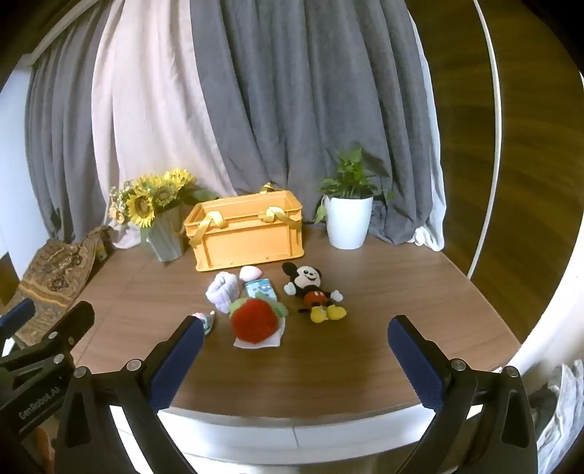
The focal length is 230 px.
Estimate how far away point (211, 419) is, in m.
0.243
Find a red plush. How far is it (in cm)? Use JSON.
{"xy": [254, 321], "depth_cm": 34.3}
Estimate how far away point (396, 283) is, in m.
0.486
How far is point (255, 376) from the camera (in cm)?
30.4
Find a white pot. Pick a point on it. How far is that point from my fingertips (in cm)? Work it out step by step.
Where the fingertips would meet: at (297, 312), depth ≈ 12.9 cm
White pot: at (347, 216), depth ≈ 57.1 cm
Ahead = object depth - fingertip depth = 57.1 - 12.9 = 44.2 cm
Right of the fingertips ≈ 13.4 cm
Down from the fingertips ≈ -12.6 cm
Total distance = √(ahead² + right² + down²) = √(44.2² + 13.4² + (-12.6)²) = 47.9 cm
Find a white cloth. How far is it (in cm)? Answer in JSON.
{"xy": [150, 120], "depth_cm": 52.6}
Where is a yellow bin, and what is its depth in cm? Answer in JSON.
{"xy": [252, 229], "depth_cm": 53.3}
